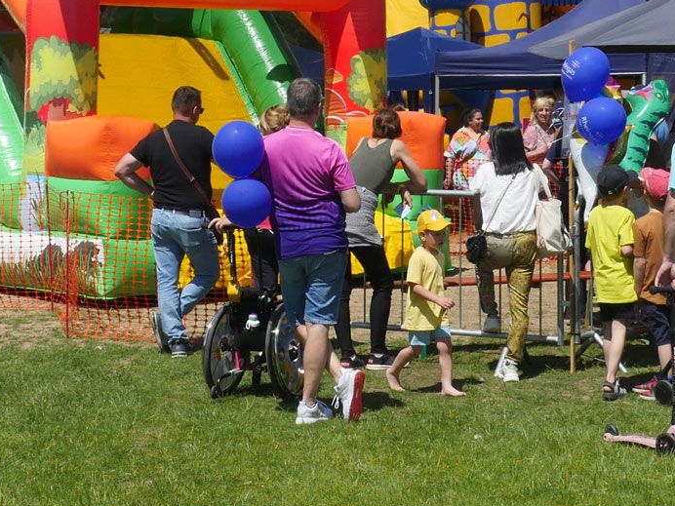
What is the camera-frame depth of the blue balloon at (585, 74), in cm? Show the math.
Edges: (584, 46), (584, 101)
Real size parallel to the image plane: about 31.8 cm
Size in pixels = 101 - 46 = 55 px
Focal length: about 1270 px
Distance = focal length * real size / size in pixels = 1270 * 31.8 / 55 = 734.3 cm
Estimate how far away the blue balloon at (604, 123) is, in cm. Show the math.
Edges: (602, 94), (602, 146)
Real size parallel to the image plane: about 25.9 cm
Size in pixels = 146 - 94 = 52 px
Distance = focal length * real size / size in pixels = 1270 * 25.9 / 52 = 632.6 cm
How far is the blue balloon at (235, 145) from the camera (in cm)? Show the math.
Edges: (237, 120), (237, 178)
Real size parallel to the image plane: about 24.4 cm
Size in pixels = 178 - 120 = 58 px
Distance = focal length * real size / size in pixels = 1270 * 24.4 / 58 = 534.3 cm
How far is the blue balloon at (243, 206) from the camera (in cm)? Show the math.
Edges: (221, 203), (271, 203)
Real size parallel to the image plane: about 21.1 cm
Size in pixels = 271 - 221 = 50 px
Distance = focal length * real size / size in pixels = 1270 * 21.1 / 50 = 535.9 cm
